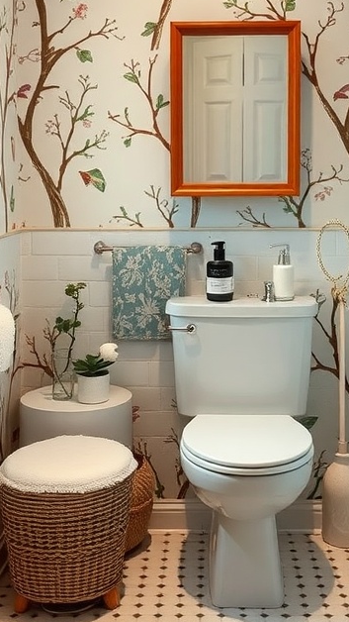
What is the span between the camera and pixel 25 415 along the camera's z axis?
271 centimetres

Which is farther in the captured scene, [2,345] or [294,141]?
[294,141]

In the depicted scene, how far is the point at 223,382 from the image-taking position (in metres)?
2.72

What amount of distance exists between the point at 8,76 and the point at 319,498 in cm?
183

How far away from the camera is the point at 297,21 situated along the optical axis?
267 cm

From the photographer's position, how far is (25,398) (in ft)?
9.13

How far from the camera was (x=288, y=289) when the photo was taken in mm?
2741

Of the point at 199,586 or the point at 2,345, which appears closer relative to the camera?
the point at 2,345

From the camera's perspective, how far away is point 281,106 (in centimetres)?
274

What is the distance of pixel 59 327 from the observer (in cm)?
286

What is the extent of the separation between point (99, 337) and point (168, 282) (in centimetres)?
33

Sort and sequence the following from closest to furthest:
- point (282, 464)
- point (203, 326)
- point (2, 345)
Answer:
point (2, 345) → point (282, 464) → point (203, 326)

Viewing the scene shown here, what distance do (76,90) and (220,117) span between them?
0.52 m

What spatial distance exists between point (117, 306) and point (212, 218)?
453 mm

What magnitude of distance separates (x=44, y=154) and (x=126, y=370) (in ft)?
2.69

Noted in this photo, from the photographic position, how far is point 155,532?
9.85 ft

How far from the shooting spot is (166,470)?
3.01m

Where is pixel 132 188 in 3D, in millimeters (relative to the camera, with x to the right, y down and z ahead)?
(-147, -430, 2861)

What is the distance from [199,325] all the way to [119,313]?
330 millimetres

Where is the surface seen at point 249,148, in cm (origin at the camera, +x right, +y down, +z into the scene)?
(26, -56, 277)

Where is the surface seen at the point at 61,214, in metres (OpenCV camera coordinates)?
(-0.40, -0.34, 2.89)

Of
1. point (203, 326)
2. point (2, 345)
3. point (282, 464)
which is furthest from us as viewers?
point (203, 326)

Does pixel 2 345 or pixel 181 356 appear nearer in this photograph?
pixel 2 345
